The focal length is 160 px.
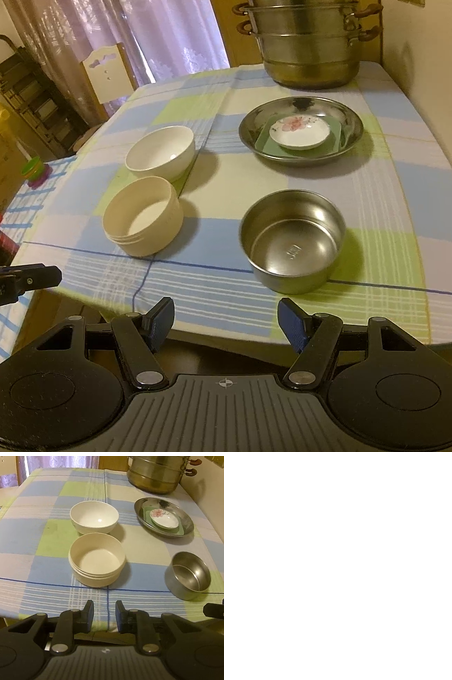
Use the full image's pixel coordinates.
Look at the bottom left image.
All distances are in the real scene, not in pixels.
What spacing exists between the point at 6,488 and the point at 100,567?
1578 mm

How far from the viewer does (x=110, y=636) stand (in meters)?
0.289

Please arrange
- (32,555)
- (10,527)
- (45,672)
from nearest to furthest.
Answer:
(45,672)
(32,555)
(10,527)

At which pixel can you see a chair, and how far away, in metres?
(3, 463), 0.967 metres

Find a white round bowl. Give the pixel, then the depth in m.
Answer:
[94,516], 0.418 m

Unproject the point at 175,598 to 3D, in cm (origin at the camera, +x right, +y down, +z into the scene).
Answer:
(14.6, 7.0, 33.1)

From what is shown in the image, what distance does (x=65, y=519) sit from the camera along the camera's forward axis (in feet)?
1.437

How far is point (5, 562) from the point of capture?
31.8cm

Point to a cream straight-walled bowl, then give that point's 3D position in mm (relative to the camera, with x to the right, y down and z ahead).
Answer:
[97,559], at (-34, -20, 367)

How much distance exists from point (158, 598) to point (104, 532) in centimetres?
20.1

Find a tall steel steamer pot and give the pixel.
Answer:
(157, 465)

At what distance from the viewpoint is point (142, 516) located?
476 millimetres

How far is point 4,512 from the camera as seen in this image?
1.401 ft

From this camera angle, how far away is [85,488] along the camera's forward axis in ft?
1.896

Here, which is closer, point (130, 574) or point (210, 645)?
point (210, 645)

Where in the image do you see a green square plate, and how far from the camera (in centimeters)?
[180, 531], 47.3 centimeters

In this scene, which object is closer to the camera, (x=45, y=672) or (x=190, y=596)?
(x=45, y=672)

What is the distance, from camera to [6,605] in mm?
260

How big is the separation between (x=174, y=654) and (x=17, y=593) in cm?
32.1

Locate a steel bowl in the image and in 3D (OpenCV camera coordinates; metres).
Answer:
[188, 575], at (0.201, 0.020, 0.374)

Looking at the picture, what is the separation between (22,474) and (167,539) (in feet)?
5.778

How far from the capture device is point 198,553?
43.8cm

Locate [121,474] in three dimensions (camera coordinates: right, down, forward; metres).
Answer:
(0.058, -0.506, 0.728)
